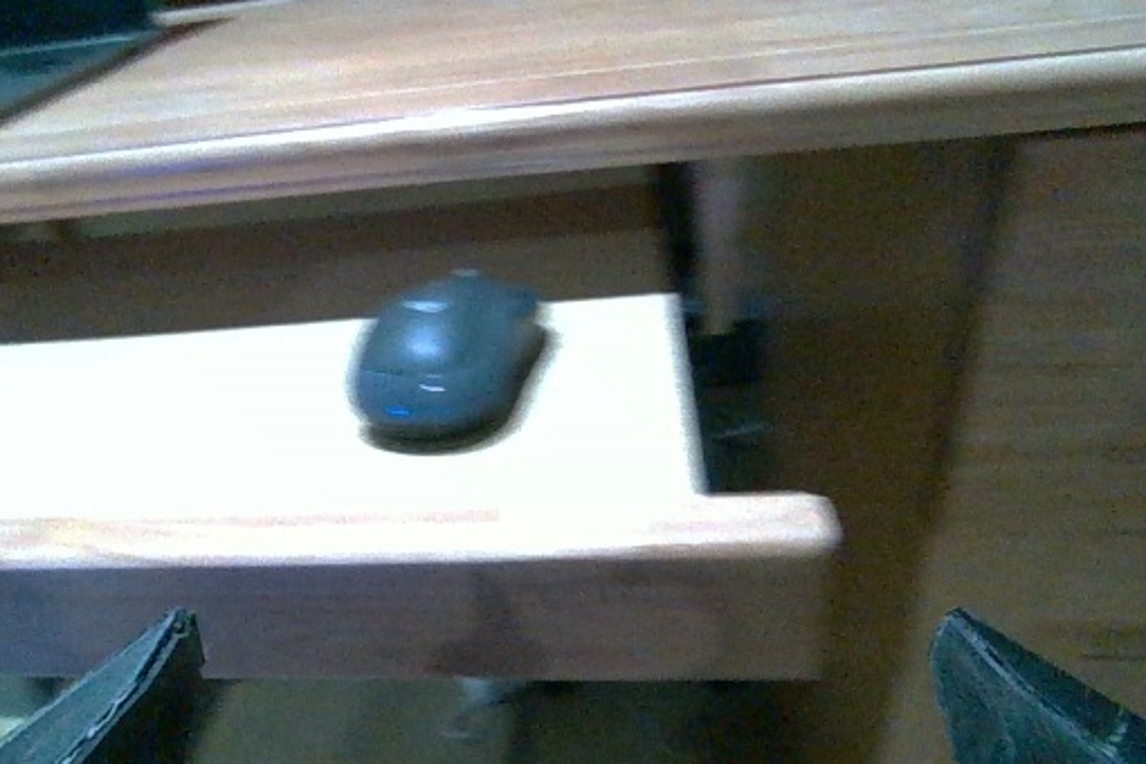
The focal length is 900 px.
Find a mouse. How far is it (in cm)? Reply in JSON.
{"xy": [448, 356], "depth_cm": 29.1}
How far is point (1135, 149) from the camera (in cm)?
32.5
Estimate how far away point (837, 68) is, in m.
0.33
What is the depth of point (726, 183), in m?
0.36
